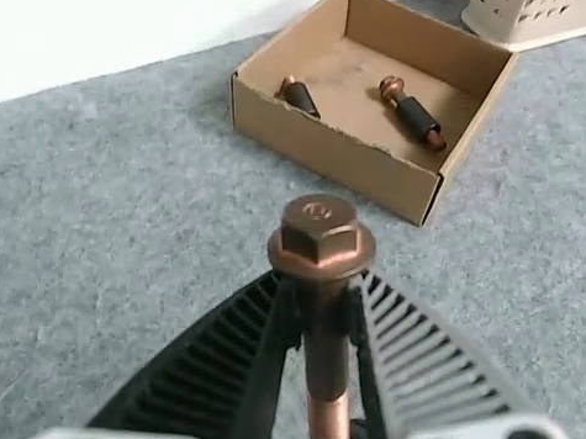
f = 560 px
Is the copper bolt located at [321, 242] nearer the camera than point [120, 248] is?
yes

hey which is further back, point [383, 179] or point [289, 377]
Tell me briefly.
Point [383, 179], it's more distant.

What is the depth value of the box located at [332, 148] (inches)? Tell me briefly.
Looks like 13.8 inches.

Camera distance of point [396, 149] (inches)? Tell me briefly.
Point [396, 149] sits about 15.6 inches away.

